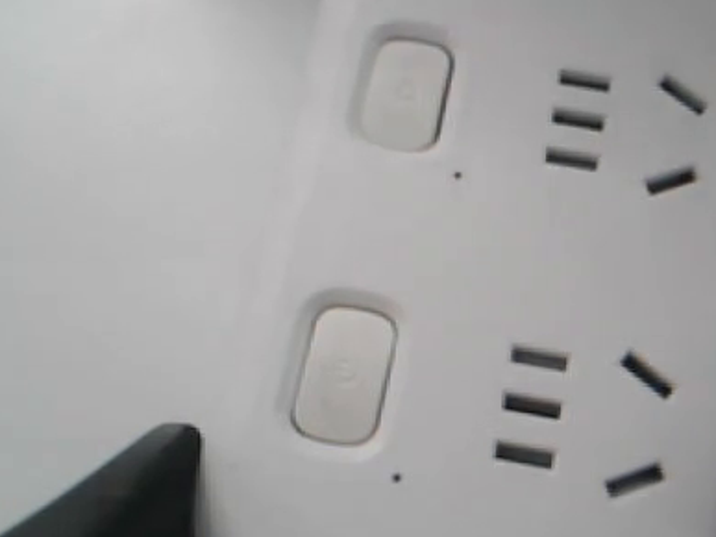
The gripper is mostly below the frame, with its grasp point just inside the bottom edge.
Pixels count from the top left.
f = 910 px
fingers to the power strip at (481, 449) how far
1.3cm
